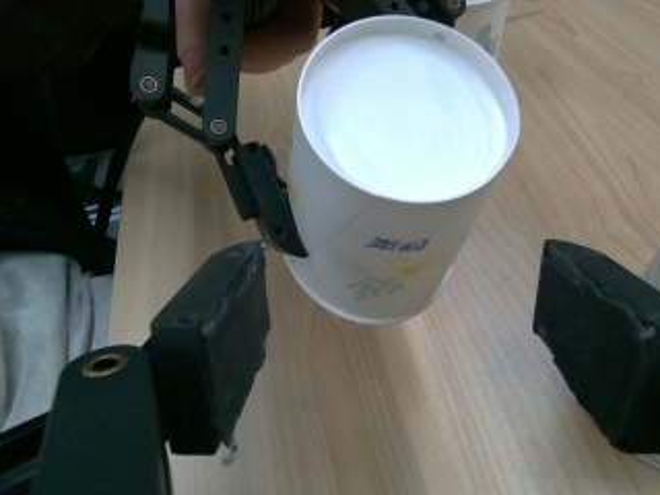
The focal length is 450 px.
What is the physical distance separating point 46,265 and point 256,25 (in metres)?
0.233

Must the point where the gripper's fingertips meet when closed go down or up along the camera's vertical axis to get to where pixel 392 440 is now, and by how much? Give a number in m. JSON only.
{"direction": "down", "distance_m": 0.084}

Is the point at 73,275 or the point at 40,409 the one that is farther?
the point at 73,275

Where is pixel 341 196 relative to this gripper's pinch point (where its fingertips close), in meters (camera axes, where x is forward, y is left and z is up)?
(0.002, 0.015, 0.019)

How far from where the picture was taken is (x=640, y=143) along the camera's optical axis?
0.288 m

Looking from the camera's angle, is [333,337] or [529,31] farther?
[529,31]

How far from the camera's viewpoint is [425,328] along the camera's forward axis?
0.239 m

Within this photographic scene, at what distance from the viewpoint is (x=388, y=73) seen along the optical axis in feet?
0.389

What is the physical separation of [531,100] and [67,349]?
362 mm

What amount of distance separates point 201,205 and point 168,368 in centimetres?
27.5

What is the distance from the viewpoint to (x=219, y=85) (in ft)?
0.455

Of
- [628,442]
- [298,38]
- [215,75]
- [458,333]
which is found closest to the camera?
[628,442]

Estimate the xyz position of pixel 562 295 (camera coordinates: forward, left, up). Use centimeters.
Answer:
(8.2, -4.5, -0.9)

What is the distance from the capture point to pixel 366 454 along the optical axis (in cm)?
20.8

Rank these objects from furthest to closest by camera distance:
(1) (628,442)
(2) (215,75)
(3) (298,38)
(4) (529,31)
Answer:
(4) (529,31) > (3) (298,38) > (2) (215,75) > (1) (628,442)

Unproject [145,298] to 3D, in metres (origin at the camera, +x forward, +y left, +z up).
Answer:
(0.290, 0.114, -0.032)

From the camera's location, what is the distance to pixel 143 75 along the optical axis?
0.136 metres

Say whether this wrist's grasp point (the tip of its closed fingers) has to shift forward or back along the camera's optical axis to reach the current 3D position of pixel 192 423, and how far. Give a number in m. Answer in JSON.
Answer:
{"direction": "back", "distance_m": 0.040}

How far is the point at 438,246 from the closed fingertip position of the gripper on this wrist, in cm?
1.9

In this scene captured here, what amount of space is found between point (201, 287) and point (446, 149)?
70mm

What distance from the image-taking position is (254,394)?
237 mm

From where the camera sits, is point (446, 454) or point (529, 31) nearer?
point (446, 454)

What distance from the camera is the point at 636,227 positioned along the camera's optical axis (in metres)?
0.250

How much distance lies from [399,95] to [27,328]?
25.8cm

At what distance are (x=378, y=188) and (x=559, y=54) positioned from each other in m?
0.347

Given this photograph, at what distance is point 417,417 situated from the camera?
213 mm

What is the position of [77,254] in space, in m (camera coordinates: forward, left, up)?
(0.356, 0.191, -0.005)
